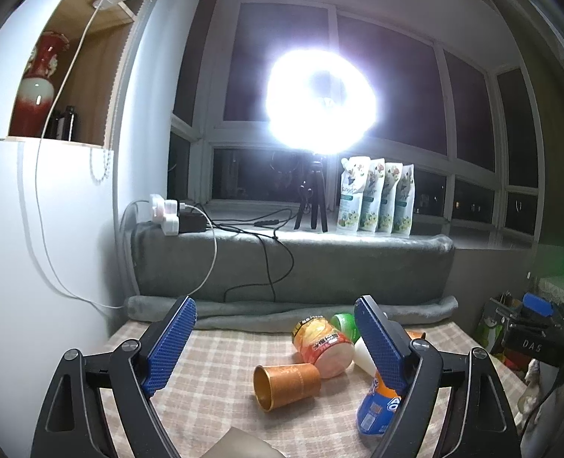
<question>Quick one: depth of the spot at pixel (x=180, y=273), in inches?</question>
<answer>Approximately 18.4 in.</answer>
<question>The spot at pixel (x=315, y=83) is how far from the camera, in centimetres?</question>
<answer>Approximately 53.2 cm.</answer>
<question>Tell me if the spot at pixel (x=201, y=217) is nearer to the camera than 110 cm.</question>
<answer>Yes.</answer>
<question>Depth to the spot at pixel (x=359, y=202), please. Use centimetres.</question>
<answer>Approximately 63.4 cm.</answer>
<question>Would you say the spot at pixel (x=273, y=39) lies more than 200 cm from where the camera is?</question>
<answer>No.</answer>
